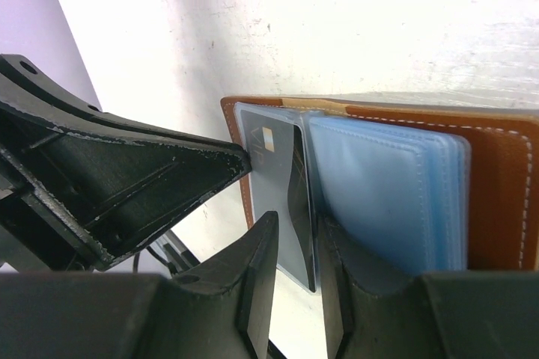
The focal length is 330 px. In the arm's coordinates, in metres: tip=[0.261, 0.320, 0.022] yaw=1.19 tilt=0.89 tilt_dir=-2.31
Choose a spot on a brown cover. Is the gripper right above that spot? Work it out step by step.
Brown cover: pixel (507, 137)
Going straight down, the gripper lands at: (299, 217)
Offset right in the image: about 0.067 m
Offset up in the image: about 0.064 m
Image right, in the arm's axes = (cos(yaw), sin(yaw)) = (cos(1.19), sin(1.19)) = (0.372, 0.928)
Image up, in the arm's axes = (-sin(yaw), cos(yaw)) = (-0.928, 0.372)
Move = offset right * image right + offset up * image up = 0.067 * (0.372, 0.928) + 0.064 * (-0.928, 0.372) = (-0.034, 0.086) m
Target = tip + move = (0.261, 0.320) + (-0.034, 0.086) = (0.227, 0.406) m
Length of the move = sqrt((-0.034)^2 + 0.086^2) = 0.092 m
Lined up (within 0.02 m)? 0.092 >= 0.02, so no
